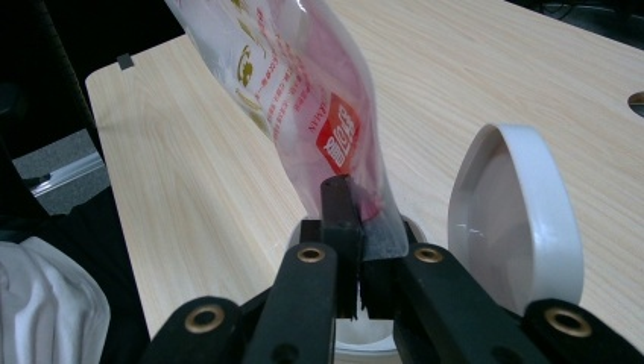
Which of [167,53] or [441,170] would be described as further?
[167,53]

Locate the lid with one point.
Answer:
[515, 220]

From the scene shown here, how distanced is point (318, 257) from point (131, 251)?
0.300 metres

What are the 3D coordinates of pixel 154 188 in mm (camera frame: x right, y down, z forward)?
(-180, 7, 353)

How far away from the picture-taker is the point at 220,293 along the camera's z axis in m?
0.273

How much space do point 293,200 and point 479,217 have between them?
7.97 inches

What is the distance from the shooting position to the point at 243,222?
31.3cm

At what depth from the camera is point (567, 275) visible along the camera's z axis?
0.208 feet

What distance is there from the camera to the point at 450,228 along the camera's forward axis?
15.9cm

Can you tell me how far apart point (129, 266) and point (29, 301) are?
104 mm

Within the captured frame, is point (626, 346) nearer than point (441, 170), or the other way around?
point (626, 346)

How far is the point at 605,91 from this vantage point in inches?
13.97

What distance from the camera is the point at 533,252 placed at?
0.068m

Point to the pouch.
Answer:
(296, 84)

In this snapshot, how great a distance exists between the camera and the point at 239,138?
0.385 meters

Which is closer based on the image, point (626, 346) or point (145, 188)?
point (626, 346)

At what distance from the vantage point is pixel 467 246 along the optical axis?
14.6 centimetres

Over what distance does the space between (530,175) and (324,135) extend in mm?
68

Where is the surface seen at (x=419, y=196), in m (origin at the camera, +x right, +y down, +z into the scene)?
(0.091, 0.013, 0.305)
